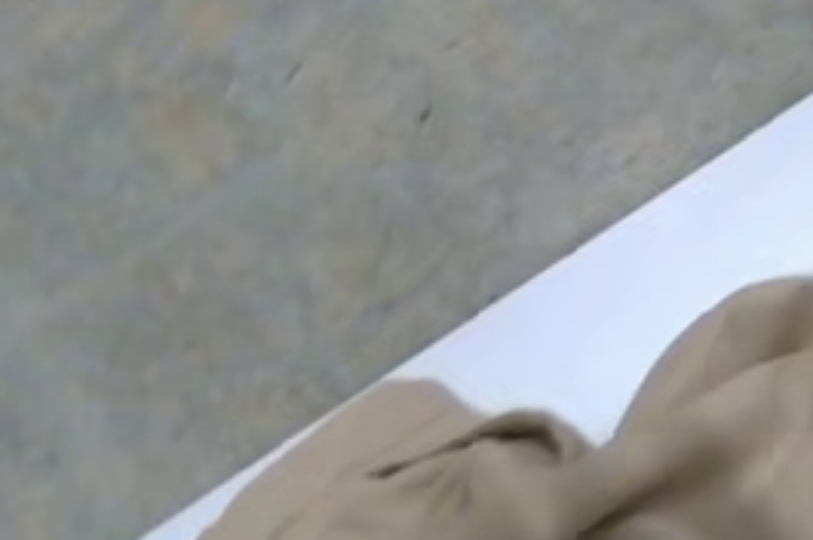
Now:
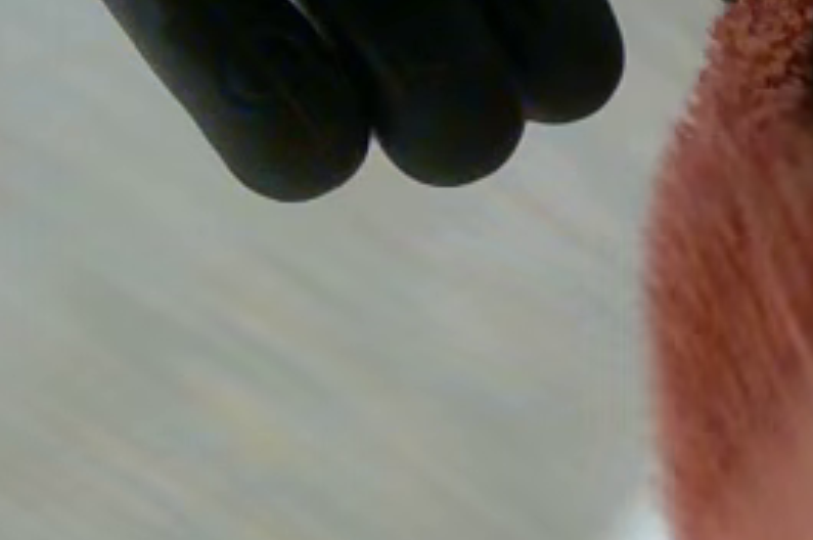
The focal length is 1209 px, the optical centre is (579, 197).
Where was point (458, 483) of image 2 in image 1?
[384, 168]
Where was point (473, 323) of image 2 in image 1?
[452, 23]
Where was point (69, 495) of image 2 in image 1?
[14, 27]
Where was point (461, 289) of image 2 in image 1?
out of view
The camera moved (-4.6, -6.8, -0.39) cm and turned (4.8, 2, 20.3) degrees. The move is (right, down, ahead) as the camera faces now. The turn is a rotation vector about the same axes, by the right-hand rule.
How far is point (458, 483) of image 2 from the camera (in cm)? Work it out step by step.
Same point in image 1: (384, 168)
Lens distortion: small
With the camera's turn undone = (384, 168) rotated by (-4.8, -2, -20.3) degrees = (360, 345)
Disparity in y = 345 - 483 = -138 px
Pixels from centre = 345 - 197 = 148 px
Depth = (focal length * move down - pixels from centre * move ahead) / disparity = (1209 * (-6.8) - 148 * (-0.39)) / (-138) = (-8221.2 - (-57.72)) / (-138) = -8163.48 / (-138) = 59.2 cm
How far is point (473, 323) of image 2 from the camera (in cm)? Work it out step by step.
Same point in image 1: (452, 23)
Lens distortion: small
With the camera's turn undone = (452, 23) rotated by (-4.8, -2, -20.3) degrees = (376, 185)
Disparity in y = 185 - 323 = -138 px
Pixels from centre = 185 - 197 = -12 px
Depth = (focal length * move down - pixels from centre * move ahead) / disparity = (1209 * (-6.8) - (-12) * (-0.39)) / (-138) = (-8221.2 - 4.68) / (-138) = -8225.88 / (-138) = 59.6 cm
